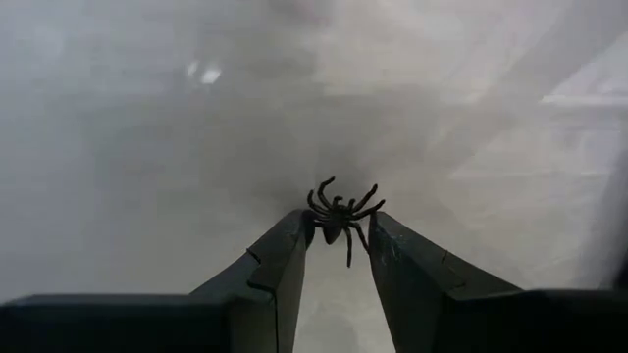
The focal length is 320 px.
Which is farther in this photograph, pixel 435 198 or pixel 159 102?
pixel 435 198

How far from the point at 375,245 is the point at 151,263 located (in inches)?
3.01

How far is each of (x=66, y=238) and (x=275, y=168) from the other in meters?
0.07

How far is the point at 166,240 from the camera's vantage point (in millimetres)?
108

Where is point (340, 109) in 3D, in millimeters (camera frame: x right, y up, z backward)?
(9, 21, -102)

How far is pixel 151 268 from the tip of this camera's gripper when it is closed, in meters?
0.07

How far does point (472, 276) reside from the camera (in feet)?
0.21

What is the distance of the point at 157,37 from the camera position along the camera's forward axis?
8.8 cm

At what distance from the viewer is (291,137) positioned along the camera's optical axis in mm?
103

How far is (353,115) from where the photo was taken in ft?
0.34

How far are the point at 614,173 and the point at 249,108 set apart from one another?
136mm

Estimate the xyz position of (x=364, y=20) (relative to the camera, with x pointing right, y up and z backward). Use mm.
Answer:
(16, 46, -94)

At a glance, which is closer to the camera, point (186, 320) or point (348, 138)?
point (186, 320)

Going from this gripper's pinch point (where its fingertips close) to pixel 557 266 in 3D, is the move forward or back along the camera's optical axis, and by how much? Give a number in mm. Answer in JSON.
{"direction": "forward", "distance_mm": 22}

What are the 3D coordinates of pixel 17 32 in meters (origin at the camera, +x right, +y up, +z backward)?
(-0.077, 0.037, -0.083)

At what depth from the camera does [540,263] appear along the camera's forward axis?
0.426 ft

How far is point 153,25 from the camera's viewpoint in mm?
87

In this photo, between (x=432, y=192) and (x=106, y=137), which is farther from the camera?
(x=432, y=192)

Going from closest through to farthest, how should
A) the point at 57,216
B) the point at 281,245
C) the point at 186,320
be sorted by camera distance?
the point at 186,320 < the point at 281,245 < the point at 57,216

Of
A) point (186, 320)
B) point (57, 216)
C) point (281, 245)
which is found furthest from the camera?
point (57, 216)

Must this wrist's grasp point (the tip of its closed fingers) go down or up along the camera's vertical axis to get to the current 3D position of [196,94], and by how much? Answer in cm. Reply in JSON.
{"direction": "up", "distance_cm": 4.3}

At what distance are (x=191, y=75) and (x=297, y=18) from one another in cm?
3.5

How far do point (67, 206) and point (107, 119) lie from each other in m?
0.03

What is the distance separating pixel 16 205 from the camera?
98 millimetres

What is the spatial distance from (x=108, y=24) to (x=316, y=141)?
6.6 centimetres

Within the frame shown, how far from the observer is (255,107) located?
9.8 centimetres

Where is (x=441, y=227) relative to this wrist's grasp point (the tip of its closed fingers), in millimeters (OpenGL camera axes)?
(38, -1, -11)
